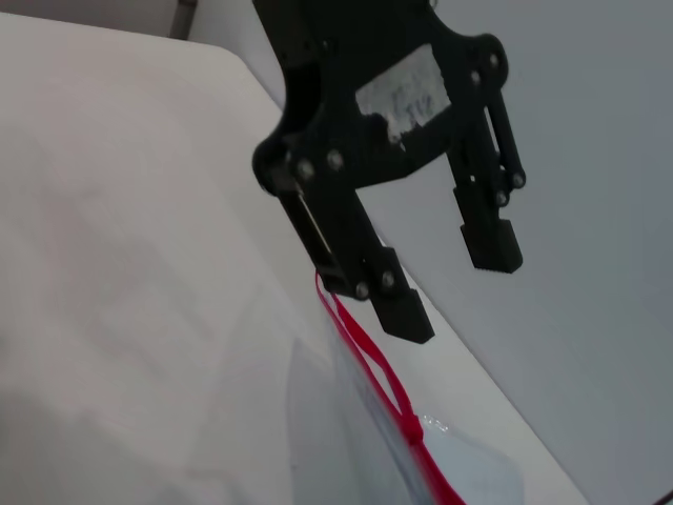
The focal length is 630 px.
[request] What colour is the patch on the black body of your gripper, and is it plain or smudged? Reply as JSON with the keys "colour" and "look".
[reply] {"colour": "light grey", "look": "smudged"}
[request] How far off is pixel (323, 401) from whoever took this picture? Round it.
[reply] It's 17 inches away.
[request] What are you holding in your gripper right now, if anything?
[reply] Nothing
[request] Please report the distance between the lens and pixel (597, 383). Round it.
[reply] Roughly 18 inches.
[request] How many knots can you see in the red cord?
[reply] There is one knot in the red cord.
